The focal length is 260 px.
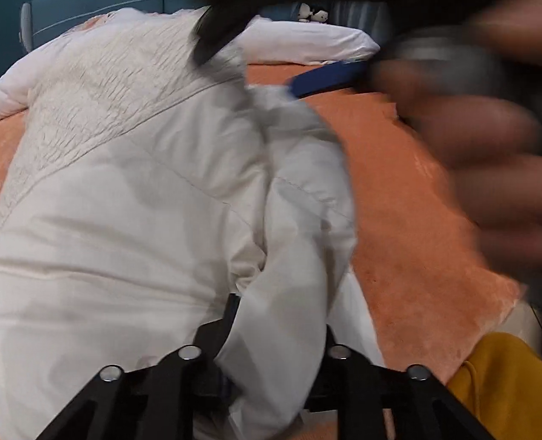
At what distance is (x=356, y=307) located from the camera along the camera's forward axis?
18.4 centimetres

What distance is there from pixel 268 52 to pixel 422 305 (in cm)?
91.5

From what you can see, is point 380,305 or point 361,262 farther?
point 361,262

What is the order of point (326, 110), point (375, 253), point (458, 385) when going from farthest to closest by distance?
point (326, 110) → point (375, 253) → point (458, 385)

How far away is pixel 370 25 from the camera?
140.0 centimetres

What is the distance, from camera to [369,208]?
0.32 m

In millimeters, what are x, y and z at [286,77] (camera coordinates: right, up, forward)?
(48, 434, 721)

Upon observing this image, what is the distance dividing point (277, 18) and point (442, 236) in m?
1.86

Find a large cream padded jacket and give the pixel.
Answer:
(115, 216)

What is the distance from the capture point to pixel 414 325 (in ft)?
0.69

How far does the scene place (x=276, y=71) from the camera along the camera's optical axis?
2.544 ft

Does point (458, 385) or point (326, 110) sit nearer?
point (458, 385)

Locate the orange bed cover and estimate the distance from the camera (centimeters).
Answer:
[413, 216], 32.0 centimeters

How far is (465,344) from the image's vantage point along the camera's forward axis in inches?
7.72

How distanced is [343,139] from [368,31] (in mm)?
1672

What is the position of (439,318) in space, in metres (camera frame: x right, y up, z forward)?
(0.173, -0.097, 0.217)

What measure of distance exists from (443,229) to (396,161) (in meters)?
0.16

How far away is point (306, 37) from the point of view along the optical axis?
0.85 m

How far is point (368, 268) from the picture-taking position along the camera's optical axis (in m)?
0.26
